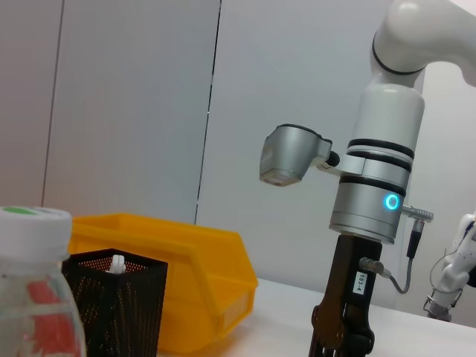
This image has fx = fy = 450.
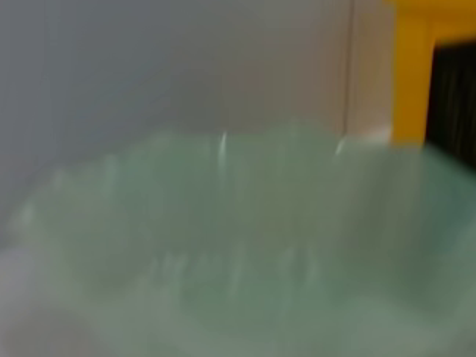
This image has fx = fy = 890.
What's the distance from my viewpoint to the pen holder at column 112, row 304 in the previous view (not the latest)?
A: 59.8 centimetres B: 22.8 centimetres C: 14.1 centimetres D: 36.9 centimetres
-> D
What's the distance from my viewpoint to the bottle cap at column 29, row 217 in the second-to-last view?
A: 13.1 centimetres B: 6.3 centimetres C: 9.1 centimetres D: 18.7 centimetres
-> D
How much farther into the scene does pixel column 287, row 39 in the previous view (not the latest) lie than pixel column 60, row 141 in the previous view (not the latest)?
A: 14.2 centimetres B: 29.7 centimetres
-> B
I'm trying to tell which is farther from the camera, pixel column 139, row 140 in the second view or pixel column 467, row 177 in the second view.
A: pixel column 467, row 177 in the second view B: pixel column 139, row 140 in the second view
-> B
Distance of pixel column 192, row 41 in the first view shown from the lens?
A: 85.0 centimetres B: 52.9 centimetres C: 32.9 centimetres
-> A
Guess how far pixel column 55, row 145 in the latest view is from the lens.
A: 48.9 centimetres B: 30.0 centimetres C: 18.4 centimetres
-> A
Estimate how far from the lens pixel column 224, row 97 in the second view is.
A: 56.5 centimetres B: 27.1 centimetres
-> A
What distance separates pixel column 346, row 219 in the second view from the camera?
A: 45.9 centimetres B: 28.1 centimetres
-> A
